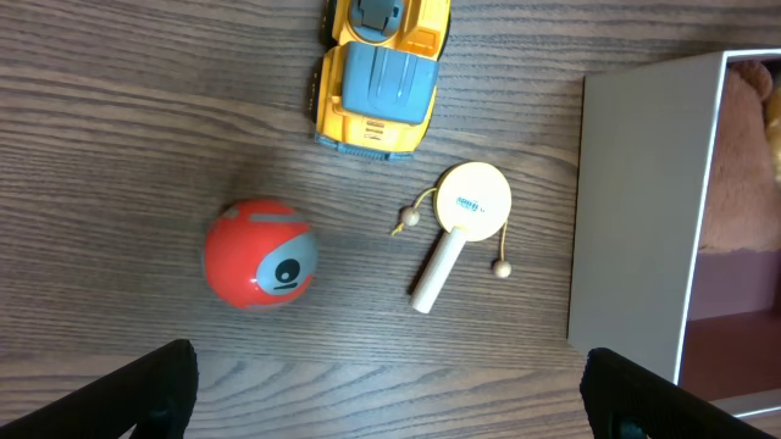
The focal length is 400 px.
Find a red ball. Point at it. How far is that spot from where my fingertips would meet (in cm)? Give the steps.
Where the fingertips would meet: pixel (388, 361), depth ≈ 9.5 cm
Red ball: pixel (261, 248), depth ≈ 18.5 cm
Forward = object depth - fingertip depth = 18.5 - 9.5 = 9.0 cm
Right of the fingertips ≈ -6.0 cm
Down from the fingertips ≈ -2.1 cm
Total distance = √(forward² + right² + down²) = √(9.0² + (-6.0)² + (-2.1)²) = 11.0 cm
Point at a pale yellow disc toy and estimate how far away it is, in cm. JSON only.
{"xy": [472, 199], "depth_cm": 24.8}
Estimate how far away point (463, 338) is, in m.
0.28
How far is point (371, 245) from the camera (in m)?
0.25
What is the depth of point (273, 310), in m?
0.25
